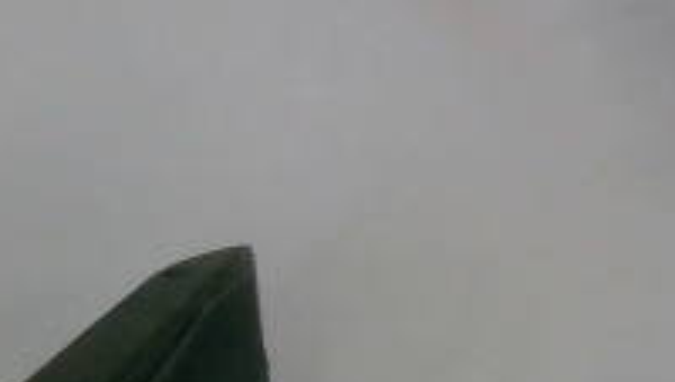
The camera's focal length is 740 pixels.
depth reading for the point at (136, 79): 315 millimeters
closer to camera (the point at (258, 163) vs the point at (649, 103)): The point at (258, 163)
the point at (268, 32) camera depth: 345 millimeters
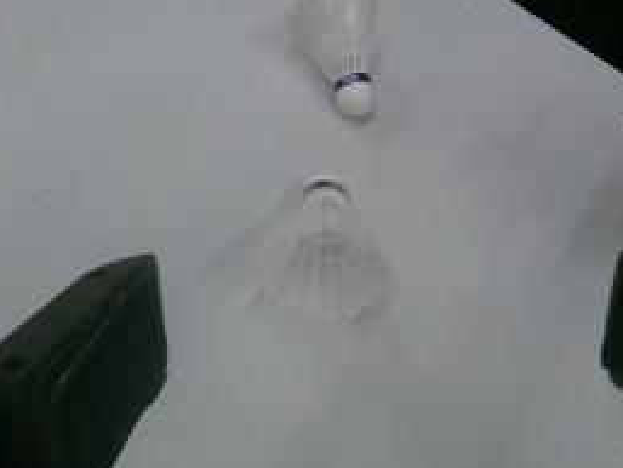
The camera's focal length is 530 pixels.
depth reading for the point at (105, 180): 290 millimeters
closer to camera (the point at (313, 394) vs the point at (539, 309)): The point at (313, 394)
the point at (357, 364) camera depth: 265 millimeters
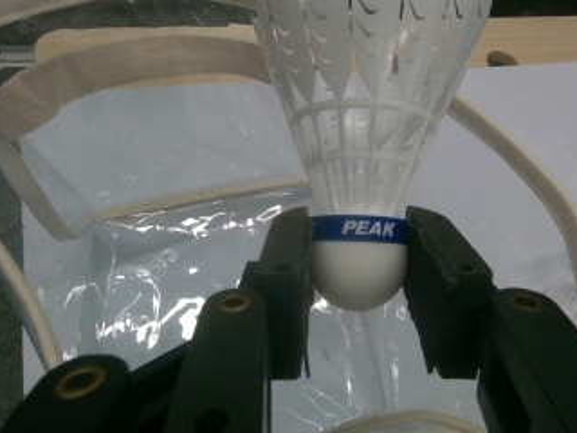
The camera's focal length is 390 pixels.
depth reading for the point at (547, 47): 529 millimeters
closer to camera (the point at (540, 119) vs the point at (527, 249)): The point at (527, 249)
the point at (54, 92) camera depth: 202 millimeters
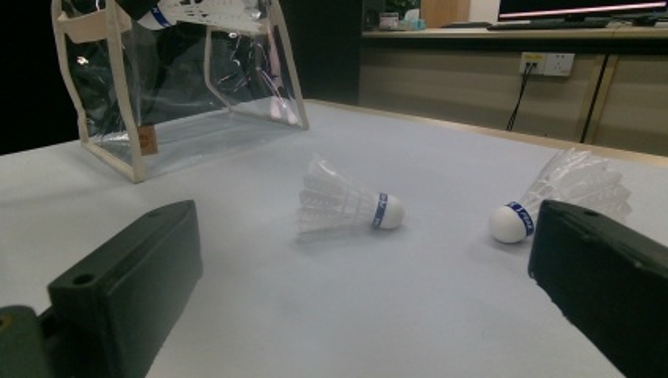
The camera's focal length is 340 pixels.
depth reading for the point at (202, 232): 270 millimeters
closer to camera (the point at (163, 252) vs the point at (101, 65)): The point at (163, 252)
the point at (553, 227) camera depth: 78 millimeters
